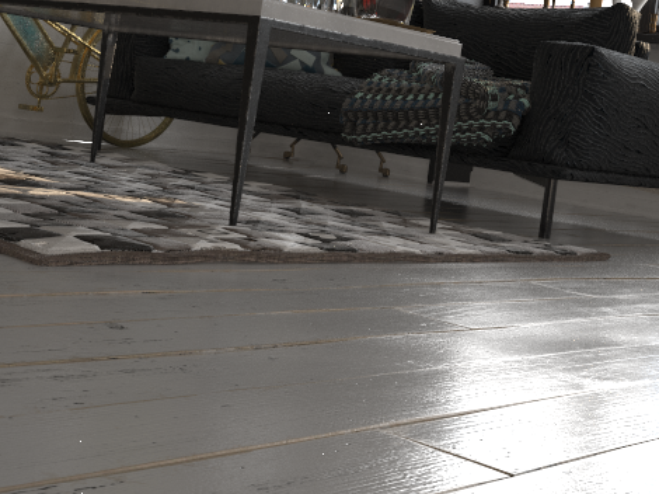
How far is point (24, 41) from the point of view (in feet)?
16.7

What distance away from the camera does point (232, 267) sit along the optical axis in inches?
85.6

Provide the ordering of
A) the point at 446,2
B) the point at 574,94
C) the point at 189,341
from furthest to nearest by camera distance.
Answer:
the point at 446,2
the point at 574,94
the point at 189,341

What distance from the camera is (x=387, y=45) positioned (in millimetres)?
2882

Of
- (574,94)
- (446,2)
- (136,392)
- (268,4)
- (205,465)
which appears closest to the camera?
(205,465)

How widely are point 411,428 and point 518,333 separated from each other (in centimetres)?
69

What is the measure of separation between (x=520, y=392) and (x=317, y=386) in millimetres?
255

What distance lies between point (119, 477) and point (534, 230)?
3.03 m

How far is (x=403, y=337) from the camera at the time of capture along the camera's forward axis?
171cm

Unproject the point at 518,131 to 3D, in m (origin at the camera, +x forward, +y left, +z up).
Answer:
(3.78, -0.58, 0.35)

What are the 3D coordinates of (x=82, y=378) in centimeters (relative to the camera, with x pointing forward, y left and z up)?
(126, 24, -13)

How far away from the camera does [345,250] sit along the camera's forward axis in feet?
8.09

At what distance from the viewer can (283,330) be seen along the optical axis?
1.64 meters

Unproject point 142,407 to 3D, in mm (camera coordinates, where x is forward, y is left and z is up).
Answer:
(1165, 170, -144)

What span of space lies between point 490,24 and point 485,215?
2.29 feet

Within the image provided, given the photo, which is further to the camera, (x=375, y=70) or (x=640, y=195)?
(x=640, y=195)

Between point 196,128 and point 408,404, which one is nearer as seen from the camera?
point 408,404

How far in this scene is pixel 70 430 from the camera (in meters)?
1.07

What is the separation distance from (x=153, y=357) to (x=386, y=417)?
298 millimetres

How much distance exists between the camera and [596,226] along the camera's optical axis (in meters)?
4.39

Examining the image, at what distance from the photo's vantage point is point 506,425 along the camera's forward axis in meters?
1.28

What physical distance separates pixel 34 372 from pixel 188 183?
251 cm

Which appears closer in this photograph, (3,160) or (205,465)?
(205,465)
